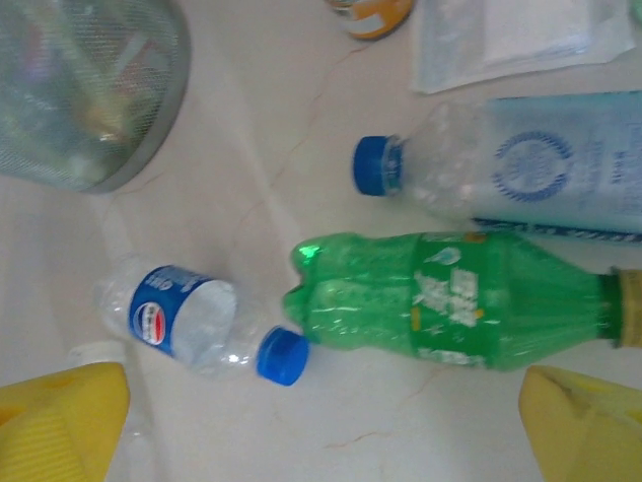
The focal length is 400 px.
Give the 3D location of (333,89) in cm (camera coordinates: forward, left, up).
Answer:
(27.4, -0.8, 10.4)

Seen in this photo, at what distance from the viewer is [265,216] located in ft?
0.937

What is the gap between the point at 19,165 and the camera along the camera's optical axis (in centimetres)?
30.8

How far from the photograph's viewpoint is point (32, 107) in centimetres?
26.2

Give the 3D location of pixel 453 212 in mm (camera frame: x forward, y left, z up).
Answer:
(176, -59, 13)

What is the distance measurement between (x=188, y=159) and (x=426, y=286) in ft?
0.805

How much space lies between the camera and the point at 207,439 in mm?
280

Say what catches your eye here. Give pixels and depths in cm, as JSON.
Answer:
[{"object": "table", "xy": [321, 396], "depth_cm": 24.4}, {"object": "blue-capped bottle", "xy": [191, 319], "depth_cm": 23.3}, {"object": "green bottle", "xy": [452, 300], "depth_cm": 15.8}]

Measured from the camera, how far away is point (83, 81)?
0.274 m

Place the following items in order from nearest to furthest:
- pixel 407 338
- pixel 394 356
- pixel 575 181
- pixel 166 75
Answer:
pixel 575 181, pixel 407 338, pixel 394 356, pixel 166 75

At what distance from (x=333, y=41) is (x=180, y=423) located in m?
0.300

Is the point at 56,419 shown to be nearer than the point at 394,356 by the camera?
Yes

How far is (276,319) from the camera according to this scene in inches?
10.53

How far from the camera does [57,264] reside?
403 mm

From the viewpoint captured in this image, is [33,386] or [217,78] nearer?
[33,386]

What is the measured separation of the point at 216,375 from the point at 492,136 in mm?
194

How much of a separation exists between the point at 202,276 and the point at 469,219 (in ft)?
0.556

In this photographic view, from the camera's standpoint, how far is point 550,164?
0.500 feet
